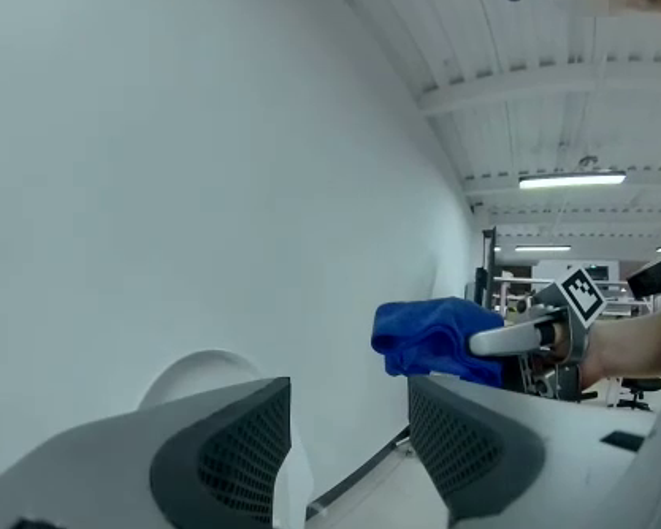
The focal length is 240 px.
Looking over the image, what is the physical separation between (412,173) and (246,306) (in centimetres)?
137.0

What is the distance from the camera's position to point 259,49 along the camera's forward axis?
0.582m

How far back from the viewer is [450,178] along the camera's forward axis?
7.577ft

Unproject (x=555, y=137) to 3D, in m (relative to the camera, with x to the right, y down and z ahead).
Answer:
(2.113, -1.226, 1.542)

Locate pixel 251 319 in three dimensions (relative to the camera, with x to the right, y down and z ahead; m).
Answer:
(-0.208, 0.143, 0.609)

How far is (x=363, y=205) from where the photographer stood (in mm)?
1025

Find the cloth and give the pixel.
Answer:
(435,338)

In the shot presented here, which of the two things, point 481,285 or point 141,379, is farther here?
point 481,285

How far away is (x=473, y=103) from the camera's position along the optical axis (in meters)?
1.383

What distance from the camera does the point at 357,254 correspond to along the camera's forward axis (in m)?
0.988

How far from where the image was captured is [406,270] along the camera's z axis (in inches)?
53.96

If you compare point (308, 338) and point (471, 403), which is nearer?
point (471, 403)

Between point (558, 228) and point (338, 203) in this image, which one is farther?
point (558, 228)

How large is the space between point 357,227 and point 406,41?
1359mm

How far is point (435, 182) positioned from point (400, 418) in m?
1.849

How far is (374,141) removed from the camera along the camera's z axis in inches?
43.54

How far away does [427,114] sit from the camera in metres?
1.628

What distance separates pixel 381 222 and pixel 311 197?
481 millimetres
